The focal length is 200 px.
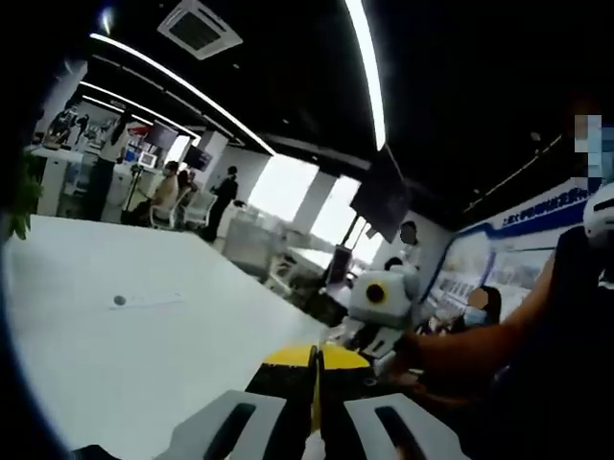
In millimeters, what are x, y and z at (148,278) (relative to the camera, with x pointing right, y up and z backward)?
(-559, -95, -494)

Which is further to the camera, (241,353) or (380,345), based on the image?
(241,353)

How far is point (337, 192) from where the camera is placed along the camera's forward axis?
16.168 ft

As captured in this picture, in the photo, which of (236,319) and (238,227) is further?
(238,227)

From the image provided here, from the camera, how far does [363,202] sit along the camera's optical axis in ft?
2.835

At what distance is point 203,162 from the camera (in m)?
3.024

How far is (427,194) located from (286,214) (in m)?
3.436

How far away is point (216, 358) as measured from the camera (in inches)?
15.44

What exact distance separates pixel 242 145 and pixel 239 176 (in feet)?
3.557

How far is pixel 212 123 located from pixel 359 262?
5504mm

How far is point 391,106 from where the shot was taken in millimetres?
1997

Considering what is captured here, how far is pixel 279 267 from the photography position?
244.3 centimetres

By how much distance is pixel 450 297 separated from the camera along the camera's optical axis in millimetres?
2510

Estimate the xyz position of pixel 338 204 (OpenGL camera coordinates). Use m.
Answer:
(0.508, 1.108, -4.902)

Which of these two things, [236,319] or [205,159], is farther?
[205,159]

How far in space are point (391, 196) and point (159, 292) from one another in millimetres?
1146

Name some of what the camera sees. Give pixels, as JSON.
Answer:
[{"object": "cap", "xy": [121, 299]}]

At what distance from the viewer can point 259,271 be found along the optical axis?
1.595m
